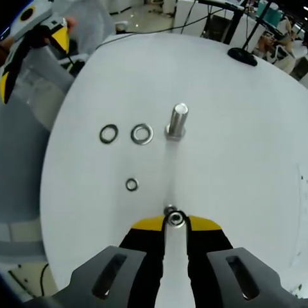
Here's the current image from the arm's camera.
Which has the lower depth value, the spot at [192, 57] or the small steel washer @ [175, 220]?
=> the small steel washer @ [175, 220]
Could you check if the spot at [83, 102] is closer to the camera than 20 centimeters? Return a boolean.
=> false
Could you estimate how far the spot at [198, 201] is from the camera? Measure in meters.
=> Its depth is about 0.182 meters.
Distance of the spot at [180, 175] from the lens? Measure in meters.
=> I'd estimate 0.194 meters.
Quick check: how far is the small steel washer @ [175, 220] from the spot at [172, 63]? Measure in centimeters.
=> Looks like 31.8 centimeters.
